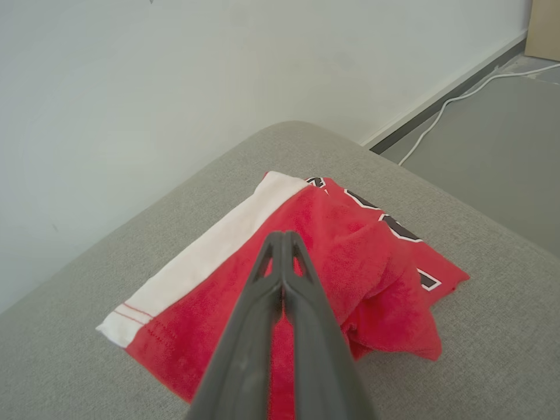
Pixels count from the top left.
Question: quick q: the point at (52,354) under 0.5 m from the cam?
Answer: yes

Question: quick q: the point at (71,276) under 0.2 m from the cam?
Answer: no

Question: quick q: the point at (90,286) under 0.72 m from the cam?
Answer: yes

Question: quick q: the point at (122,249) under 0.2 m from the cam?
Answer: no

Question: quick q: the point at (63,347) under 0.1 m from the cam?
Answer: no

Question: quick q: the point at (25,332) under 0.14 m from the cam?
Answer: no

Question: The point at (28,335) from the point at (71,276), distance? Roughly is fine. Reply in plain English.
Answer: About 0.07 m.

